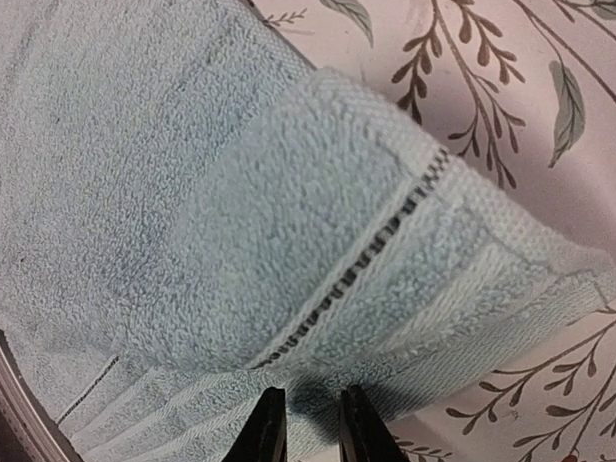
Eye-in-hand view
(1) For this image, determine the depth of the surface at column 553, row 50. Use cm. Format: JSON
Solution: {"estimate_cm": 6.3}
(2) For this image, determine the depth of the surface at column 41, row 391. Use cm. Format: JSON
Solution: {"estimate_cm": 15.8}
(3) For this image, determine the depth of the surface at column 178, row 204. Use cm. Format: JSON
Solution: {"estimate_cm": 9.9}
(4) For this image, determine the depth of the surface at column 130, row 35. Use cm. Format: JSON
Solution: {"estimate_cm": 10.1}
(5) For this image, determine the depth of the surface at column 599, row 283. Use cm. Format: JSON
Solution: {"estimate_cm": 6.6}
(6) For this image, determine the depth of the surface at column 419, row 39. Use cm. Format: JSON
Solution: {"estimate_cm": 7.4}
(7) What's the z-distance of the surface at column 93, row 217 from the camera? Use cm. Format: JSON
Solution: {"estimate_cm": 11.2}
